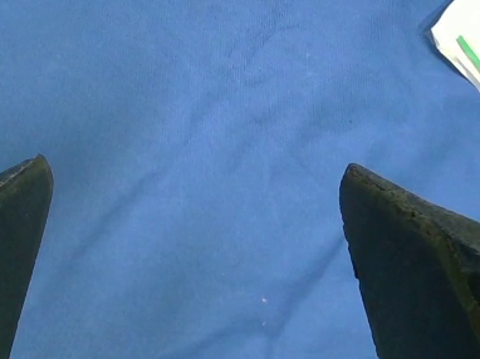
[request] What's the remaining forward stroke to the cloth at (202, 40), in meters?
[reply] about 0.114 m
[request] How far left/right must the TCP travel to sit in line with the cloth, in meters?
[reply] right 0.003 m
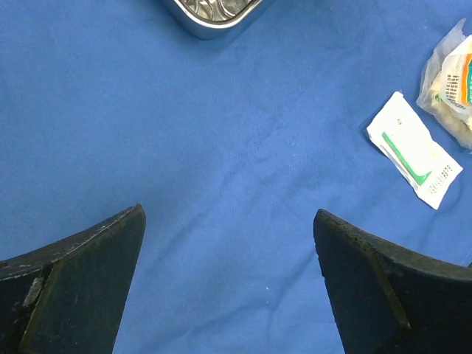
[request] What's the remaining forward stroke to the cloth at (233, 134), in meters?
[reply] about 0.114 m
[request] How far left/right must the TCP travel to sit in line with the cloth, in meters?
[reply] right 0.003 m
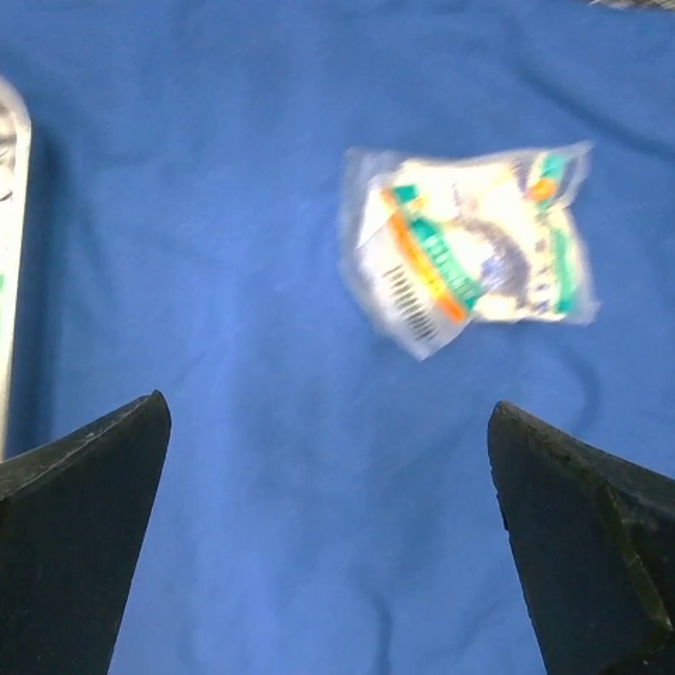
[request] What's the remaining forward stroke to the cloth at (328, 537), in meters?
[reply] about 0.034 m
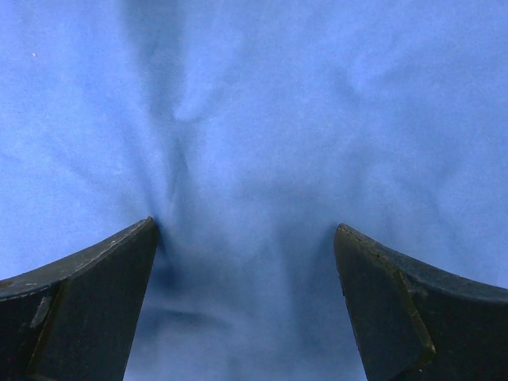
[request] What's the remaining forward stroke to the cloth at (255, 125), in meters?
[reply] about 0.035 m
